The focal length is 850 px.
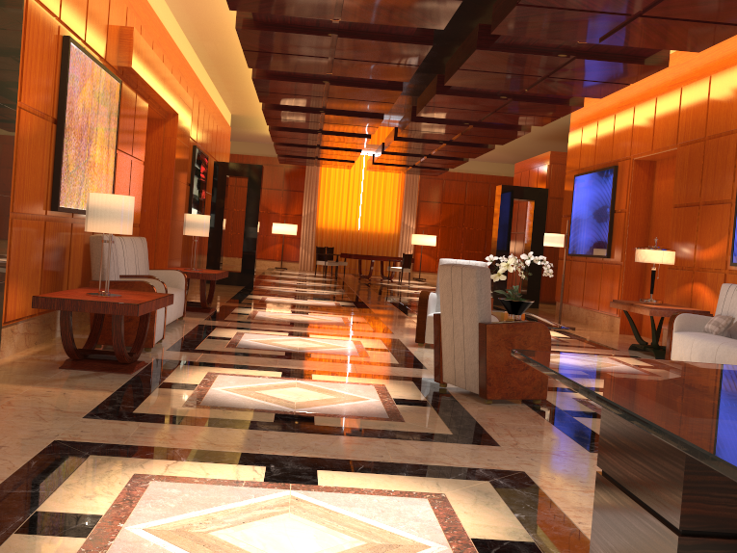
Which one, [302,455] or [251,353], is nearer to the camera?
[302,455]

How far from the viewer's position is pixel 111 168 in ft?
28.9

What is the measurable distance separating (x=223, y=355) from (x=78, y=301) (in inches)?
75.1

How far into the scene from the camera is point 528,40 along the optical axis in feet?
30.3

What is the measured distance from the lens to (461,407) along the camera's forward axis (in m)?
5.87

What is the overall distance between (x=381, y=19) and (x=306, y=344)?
131 inches

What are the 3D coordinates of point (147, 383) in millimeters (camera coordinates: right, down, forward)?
(-1493, 727, 5745)

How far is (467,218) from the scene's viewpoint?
1154 inches

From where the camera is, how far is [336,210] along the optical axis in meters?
28.9

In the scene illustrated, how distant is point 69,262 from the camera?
7719 millimetres

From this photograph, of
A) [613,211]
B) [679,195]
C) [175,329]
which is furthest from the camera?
[613,211]

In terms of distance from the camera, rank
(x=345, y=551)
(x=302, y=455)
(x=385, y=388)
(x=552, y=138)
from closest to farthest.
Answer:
(x=345, y=551) < (x=302, y=455) < (x=385, y=388) < (x=552, y=138)

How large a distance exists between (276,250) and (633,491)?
1065 inches

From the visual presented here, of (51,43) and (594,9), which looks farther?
(594,9)

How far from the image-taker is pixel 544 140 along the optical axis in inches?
897

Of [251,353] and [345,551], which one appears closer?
[345,551]

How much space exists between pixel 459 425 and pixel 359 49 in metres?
5.77

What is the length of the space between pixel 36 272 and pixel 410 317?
710 cm

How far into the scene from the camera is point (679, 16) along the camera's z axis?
762cm

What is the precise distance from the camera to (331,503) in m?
3.47

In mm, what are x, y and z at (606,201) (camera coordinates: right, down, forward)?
(3780, -1189, 13680)

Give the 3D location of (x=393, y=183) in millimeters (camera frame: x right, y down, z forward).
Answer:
(846, -3160, 28988)

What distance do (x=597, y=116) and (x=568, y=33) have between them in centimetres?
650
